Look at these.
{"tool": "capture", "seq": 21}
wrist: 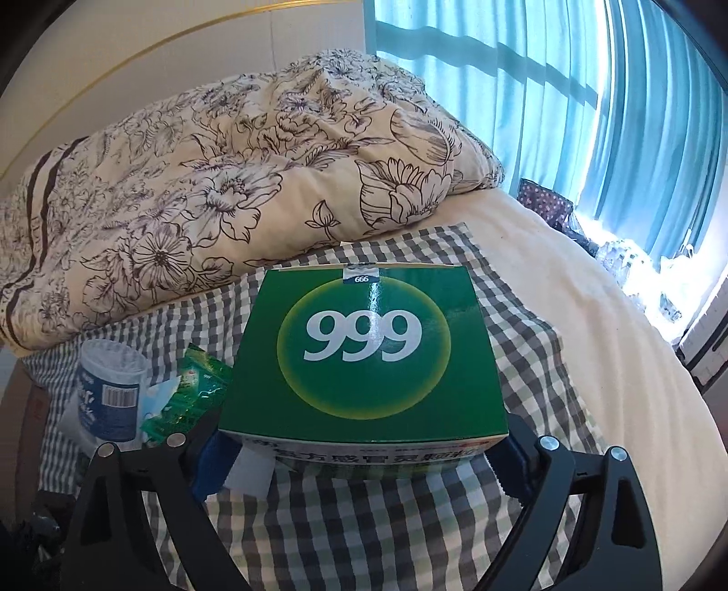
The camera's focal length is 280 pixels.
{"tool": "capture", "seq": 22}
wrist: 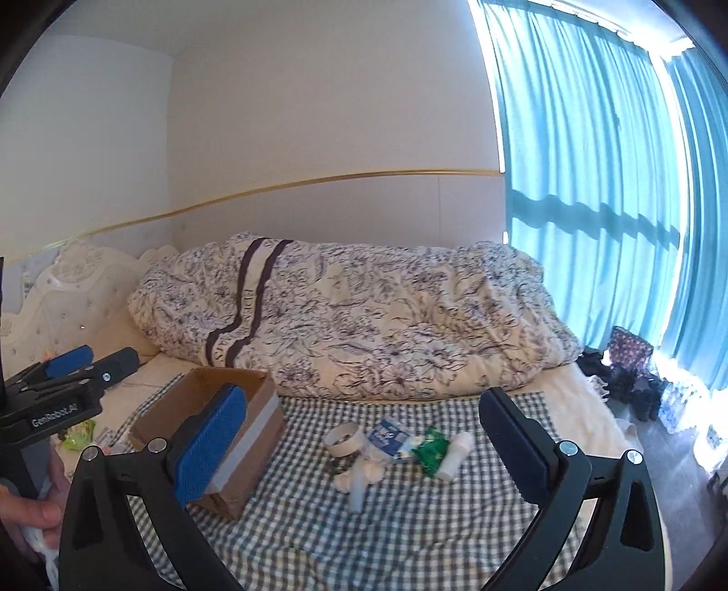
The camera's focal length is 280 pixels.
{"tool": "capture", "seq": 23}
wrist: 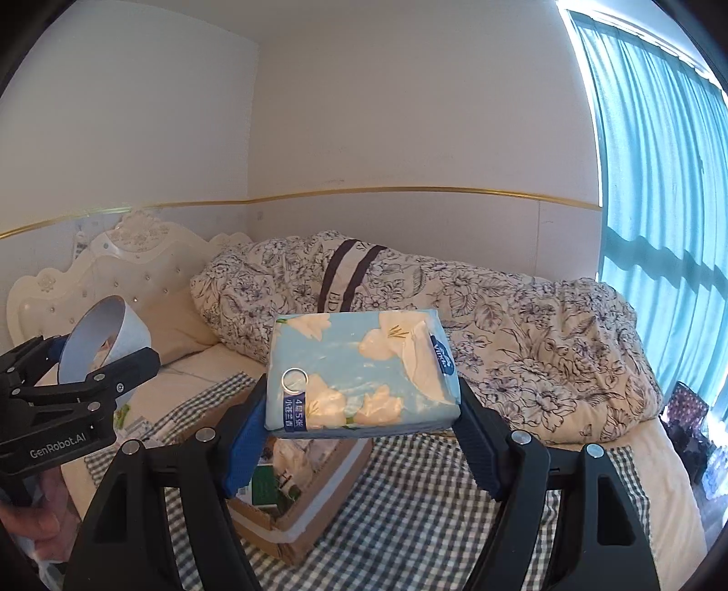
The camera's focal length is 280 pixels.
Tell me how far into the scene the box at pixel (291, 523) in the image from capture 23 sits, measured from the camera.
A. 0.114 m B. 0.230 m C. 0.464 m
B. 0.230 m

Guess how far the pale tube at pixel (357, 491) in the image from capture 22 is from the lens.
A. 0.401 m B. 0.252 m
A. 0.401 m

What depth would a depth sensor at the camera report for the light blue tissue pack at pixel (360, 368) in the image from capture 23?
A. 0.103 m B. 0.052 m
A. 0.103 m

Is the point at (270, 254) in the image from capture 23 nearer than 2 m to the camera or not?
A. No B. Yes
B. Yes

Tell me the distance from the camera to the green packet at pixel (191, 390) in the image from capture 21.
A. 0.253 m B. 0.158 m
B. 0.158 m

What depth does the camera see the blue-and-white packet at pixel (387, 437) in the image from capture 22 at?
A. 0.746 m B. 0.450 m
B. 0.450 m

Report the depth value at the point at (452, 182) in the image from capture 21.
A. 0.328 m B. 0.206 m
A. 0.328 m

